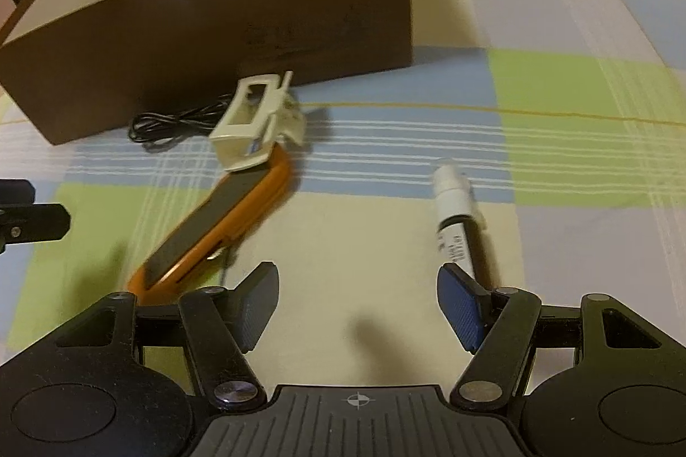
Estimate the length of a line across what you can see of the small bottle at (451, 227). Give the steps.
Real size ≈ 2.1 cm
Opposite edges: (437, 231), (477, 222)
Apparent size = √((477 - 437)² + (231 - 222)²) = 41 px
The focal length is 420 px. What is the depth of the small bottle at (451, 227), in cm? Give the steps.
Depth = focal length · real size / apparent size = 420 · 2.1 / 41 = 21.5 cm
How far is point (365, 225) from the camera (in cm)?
24.4
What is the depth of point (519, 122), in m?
0.276
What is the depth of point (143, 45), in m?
0.259
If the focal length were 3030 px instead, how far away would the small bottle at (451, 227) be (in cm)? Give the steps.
Depth = focal length · real size / apparent size = 3030 · 2.1 / 41 = 155.2 cm
